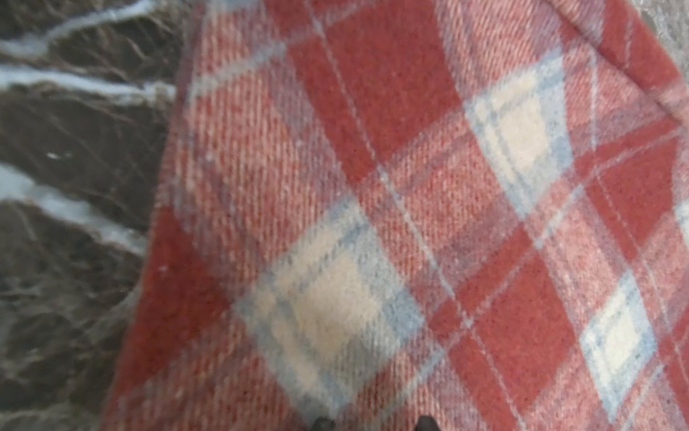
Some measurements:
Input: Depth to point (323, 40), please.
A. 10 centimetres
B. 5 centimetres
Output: A. 10 centimetres
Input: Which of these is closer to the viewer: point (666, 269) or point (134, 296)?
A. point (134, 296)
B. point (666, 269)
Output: A. point (134, 296)
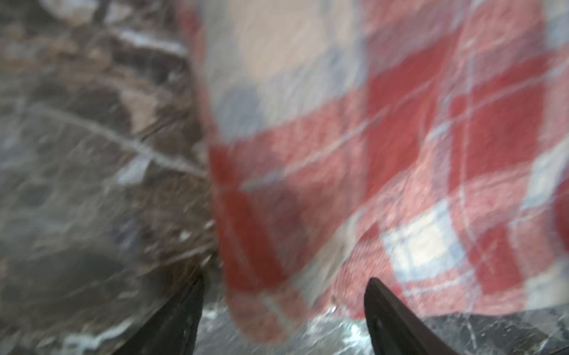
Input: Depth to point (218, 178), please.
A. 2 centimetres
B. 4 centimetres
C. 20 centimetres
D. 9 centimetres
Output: D. 9 centimetres
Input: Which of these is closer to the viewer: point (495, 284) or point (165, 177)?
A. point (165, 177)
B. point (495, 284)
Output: A. point (165, 177)
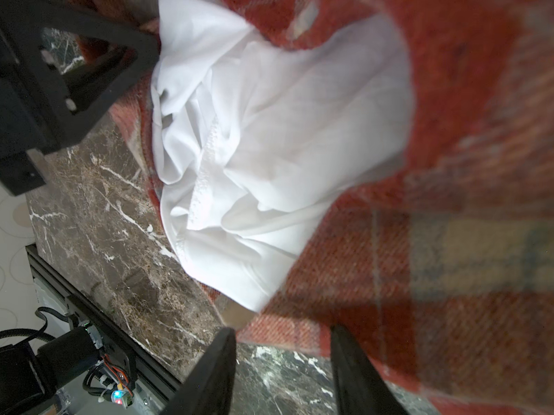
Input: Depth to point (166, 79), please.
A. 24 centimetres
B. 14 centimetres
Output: B. 14 centimetres
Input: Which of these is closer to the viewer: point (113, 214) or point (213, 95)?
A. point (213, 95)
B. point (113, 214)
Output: A. point (213, 95)
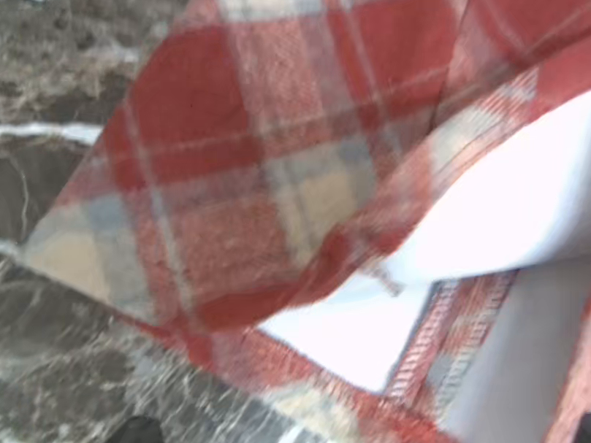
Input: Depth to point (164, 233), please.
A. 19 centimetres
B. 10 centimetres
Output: A. 19 centimetres
